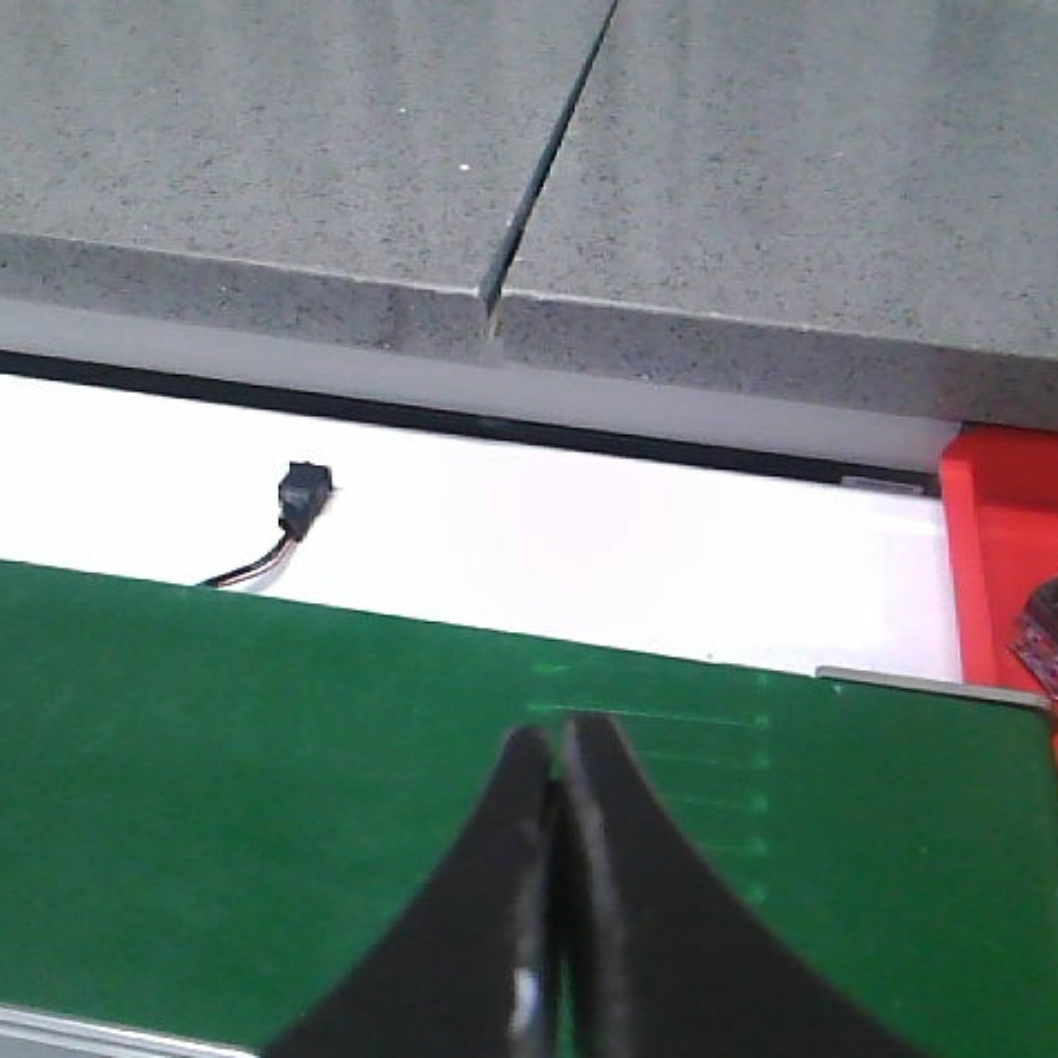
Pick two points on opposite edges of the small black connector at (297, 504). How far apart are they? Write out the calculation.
Physical span ~ 3.4 cm
Edge pixels: (286, 529), (316, 467)
Span in pixels = sqrt((316 - 286)**2 + (529 - 467)**2) = 69 px
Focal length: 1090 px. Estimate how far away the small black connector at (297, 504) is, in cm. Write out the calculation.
Depth = focal length * physical span / span in pixels = 1090 * 3.4 / 69 = 53.7 cm
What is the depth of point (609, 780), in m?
0.10
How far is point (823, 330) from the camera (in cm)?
47.0
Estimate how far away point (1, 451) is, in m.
0.55
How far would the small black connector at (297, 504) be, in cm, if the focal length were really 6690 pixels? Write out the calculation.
Depth = focal length * physical span / span in pixels = 6690 * 3.4 / 69 = 329.7 cm
